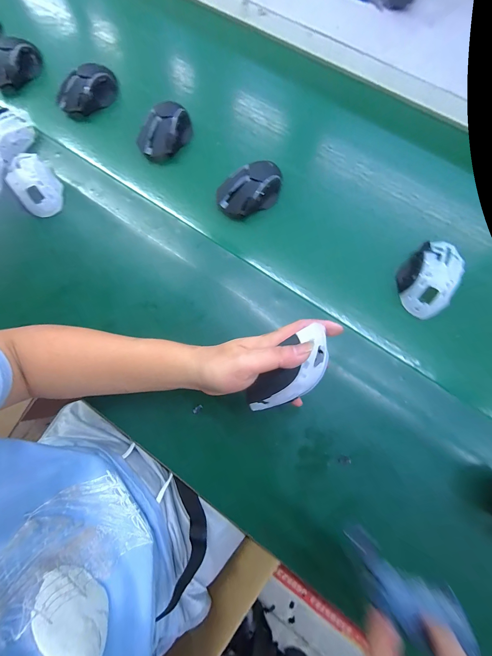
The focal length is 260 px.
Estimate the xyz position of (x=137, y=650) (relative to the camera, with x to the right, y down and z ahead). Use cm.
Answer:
(-10.0, 29.7, 24.0)

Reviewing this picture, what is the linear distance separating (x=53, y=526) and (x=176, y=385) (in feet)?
0.57

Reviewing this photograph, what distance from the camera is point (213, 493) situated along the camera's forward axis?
1.158 ft

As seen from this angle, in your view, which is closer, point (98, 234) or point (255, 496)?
point (255, 496)

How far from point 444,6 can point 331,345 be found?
0.71 metres

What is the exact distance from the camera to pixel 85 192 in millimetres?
424

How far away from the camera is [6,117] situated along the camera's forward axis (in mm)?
421

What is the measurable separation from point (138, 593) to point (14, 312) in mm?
403

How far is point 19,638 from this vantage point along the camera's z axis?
0.621ft

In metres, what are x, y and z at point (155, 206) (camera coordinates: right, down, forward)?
(-0.146, -0.197, 0.419)

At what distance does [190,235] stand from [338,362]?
293 millimetres

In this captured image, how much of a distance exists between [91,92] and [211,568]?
2.616 feet

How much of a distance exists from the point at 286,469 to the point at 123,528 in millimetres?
204

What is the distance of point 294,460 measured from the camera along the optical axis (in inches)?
13.53

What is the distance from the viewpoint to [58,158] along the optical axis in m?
0.44

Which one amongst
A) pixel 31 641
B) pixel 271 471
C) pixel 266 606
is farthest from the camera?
pixel 266 606

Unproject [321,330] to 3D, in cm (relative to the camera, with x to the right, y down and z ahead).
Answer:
(7.6, 0.3, 26.3)

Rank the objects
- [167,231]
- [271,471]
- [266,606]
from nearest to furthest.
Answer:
[271,471]
[167,231]
[266,606]

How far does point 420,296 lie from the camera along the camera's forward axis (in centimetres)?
36.8

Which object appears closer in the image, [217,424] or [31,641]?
[31,641]

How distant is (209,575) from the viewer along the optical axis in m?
0.38

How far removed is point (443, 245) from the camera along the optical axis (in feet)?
1.26

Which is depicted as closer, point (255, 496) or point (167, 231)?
point (255, 496)
